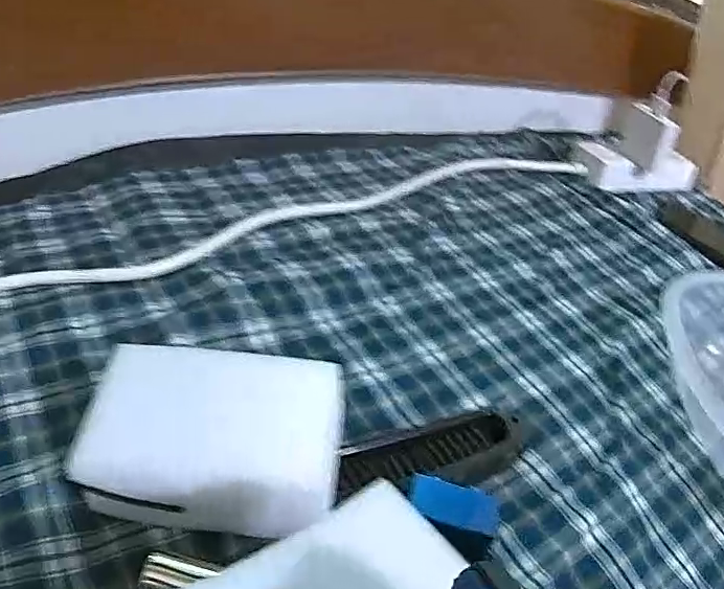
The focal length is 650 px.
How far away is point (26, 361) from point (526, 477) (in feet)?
0.731

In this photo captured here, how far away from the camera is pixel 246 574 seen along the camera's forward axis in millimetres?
122

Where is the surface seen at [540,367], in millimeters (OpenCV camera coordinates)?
(94, 35, 325)

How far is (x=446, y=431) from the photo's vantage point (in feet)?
0.823

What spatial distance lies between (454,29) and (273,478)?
46.6 centimetres

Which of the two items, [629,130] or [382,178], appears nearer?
[382,178]

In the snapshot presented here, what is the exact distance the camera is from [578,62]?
2.110 ft

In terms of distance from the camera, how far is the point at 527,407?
0.971ft

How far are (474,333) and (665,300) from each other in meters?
0.124

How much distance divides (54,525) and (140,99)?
1.070ft

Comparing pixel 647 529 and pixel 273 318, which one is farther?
pixel 273 318

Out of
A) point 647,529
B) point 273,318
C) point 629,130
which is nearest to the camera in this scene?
point 647,529

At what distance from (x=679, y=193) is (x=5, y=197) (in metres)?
0.630

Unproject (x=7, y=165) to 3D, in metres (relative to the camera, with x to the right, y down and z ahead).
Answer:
(-0.235, -0.095, 0.386)

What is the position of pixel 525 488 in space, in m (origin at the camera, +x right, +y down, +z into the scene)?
(0.071, 0.077, 0.255)

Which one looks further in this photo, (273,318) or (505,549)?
(273,318)

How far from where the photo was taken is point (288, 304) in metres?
0.317

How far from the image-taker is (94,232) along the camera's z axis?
345mm

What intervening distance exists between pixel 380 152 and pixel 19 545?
16.26 inches

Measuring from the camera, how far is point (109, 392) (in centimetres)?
20.9

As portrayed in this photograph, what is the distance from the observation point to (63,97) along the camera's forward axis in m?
0.391

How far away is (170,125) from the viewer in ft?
1.467

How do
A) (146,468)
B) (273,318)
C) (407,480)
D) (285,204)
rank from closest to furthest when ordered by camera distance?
(146,468) < (407,480) < (273,318) < (285,204)
